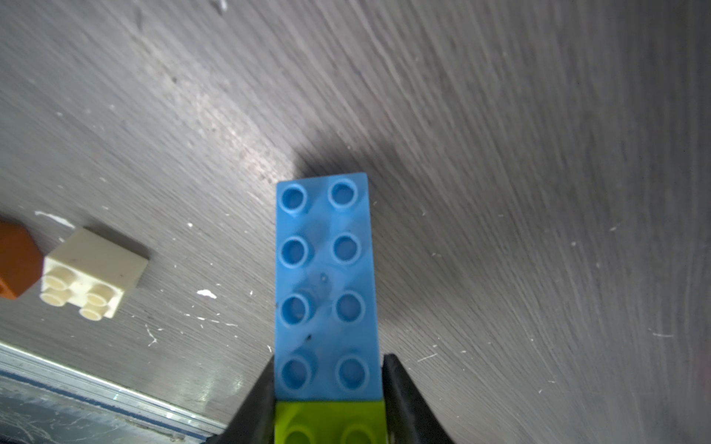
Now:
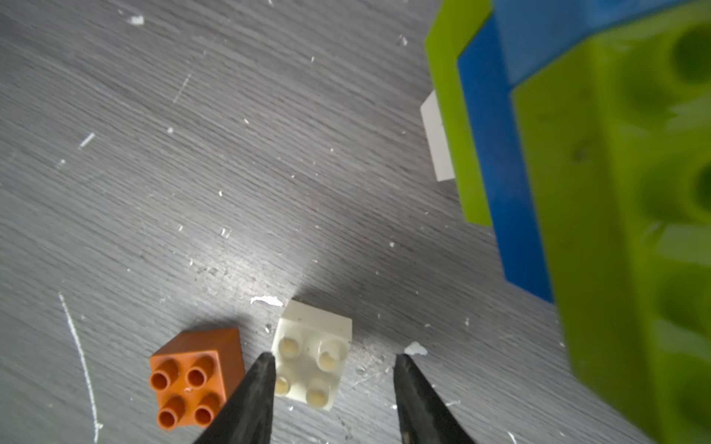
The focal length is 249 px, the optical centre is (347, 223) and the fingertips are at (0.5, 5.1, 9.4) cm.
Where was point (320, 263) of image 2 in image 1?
[111, 211]
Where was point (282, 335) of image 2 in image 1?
[47, 271]
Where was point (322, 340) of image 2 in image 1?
[91, 283]
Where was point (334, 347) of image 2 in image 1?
[104, 291]
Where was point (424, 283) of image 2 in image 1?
[219, 260]
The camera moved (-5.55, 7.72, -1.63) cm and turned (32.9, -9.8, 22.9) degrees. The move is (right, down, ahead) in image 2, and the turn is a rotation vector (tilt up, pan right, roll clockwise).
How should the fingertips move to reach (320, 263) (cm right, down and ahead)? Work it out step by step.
In image 1: (111, 211)
Lens distortion: small
Corrected for the turn = (111, 211) rotated by (-32.9, 9.8, -22.9) degrees = (178, 458)
Parallax in y = 458 − 263 = 195 px
Pixels from centre = 458 − 223 = 235 px
Depth = (focal length × move down − pixels from centre × move ahead) ÷ parallax = (249 × 7.72 − 235 × (-1.63)) ÷ 195 = (1922.28 − (-383.05)) ÷ 195 = 2305.33 ÷ 195 = 11.8 cm
Right of the camera = (x − centre x) × depth ÷ focal length = (320 − 347) × 11.8 ÷ 249 = -1.3 cm
Down from the camera = (y − centre y) × depth ÷ focal length = (263 − 223) × 11.8 ÷ 249 = 1.9 cm
From the fingertips = (right, down, depth) − fingertips = (-1.3, 1.9, 11.8) − (0.5, 5.1, 9.4) = (-1.8, -3.2, 2.4) cm
Would closing now pinch that exact spot? no
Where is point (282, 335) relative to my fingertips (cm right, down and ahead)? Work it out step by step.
In image 1: (47, 271)
Lens distortion: small
Corrected for the turn = (47, 271) rotated by (-32.9, 9.8, -22.9) degrees = (101, 588)
Parallax in y = 588 − 335 = 253 px
Pixels from centre = 588 − 223 = 365 px
Depth = (focal length × move down − pixels from centre × move ahead) ÷ parallax = (249 × 7.72 − 365 × (-1.63)) ÷ 253 = (1922.28 − (-594.95)) ÷ 253 = 2517.23 ÷ 253 = 9.9 cm
Right of the camera ≈ -2.6 cm
Down from the camera ≈ 4.2 cm
From the fingertips = (right, down, depth) − fingertips = (-2.6, 4.2, 9.9) − (0.5, 5.1, 9.4) = (-3.1, -0.9, 0.5) cm
Would closing now pinch that exact spot? maybe
